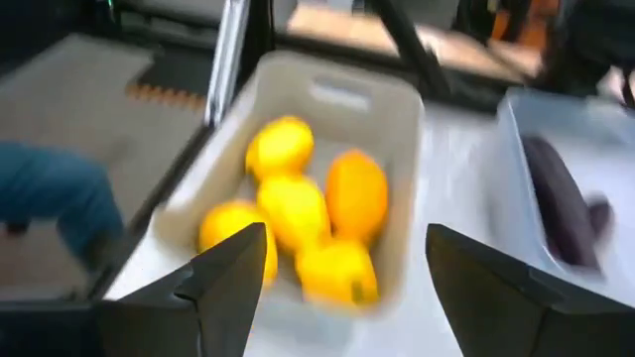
In a mirror-image copy of this picture, where would the yellow lemon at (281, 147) be relative to the slim dark purple toy eggplant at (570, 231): left or right?
right
If someone accidentally deleted half the image and the slim dark purple toy eggplant vanished, which half went, right or left?
right
Which way, right or left, should a helper shove the yellow lemon, as seen by the camera, so the gap between it and the gripper shrinks?
right
